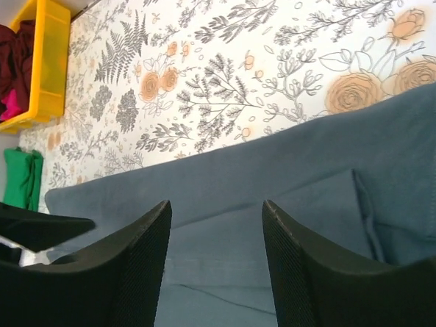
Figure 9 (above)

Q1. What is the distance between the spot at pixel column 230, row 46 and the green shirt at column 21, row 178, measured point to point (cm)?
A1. 58.8 cm

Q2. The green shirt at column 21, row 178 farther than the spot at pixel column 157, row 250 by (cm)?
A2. 52.5 cm

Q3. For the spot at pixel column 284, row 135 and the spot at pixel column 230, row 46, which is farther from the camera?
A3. the spot at pixel column 230, row 46

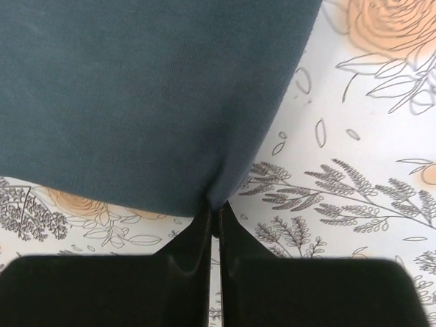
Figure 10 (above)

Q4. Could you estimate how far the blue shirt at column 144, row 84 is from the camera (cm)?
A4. 11.9 cm

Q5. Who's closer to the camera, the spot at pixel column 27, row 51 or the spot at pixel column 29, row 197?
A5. the spot at pixel column 27, row 51

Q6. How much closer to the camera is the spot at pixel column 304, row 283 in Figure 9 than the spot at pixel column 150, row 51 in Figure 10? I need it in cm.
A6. 3.9 cm

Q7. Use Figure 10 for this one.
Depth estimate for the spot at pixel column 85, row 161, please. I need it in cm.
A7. 14.1 cm

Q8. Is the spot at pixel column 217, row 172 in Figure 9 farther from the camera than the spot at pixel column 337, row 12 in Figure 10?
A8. yep

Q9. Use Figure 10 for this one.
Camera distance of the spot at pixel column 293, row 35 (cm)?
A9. 10.1 cm

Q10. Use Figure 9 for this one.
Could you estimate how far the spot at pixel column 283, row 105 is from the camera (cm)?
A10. 24.8 cm

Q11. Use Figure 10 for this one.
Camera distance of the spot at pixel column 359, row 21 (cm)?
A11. 10.3 cm

